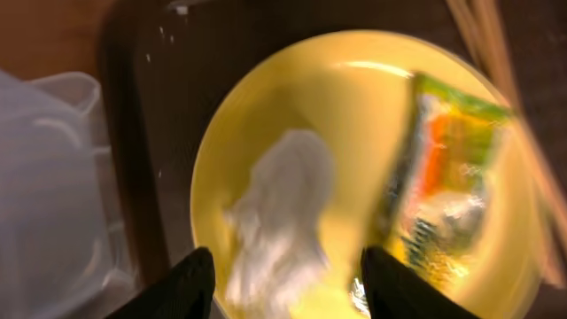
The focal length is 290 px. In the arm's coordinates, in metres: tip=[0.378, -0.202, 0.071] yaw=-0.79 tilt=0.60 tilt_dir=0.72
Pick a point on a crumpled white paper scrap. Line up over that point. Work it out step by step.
Crumpled white paper scrap: at (283, 213)
Spot straight below the gripper: (280, 243)
Gap right in the picture ~ 0.001 m
Gap up in the picture ~ 0.014 m
Picture right, in the arm's axes = (cos(yaw), sin(yaw)) = (cos(-0.79), sin(-0.79)) = (0.704, -0.710)
Picture up, in the arm's axes = (-sin(yaw), cos(yaw)) = (0.710, 0.704)
Move = gap right * picture right + gap up * picture up = 0.001 * (0.704, -0.710) + 0.014 * (0.710, 0.704) = (0.011, 0.009) m
Goal = tip + move = (0.378, -0.202) + (0.011, 0.009) = (0.389, -0.193) m
Distance to move = sqrt(0.011**2 + 0.009**2) = 0.014 m
Lined up before the move (within 0.02 m)? 0.014 < 0.02, so yes
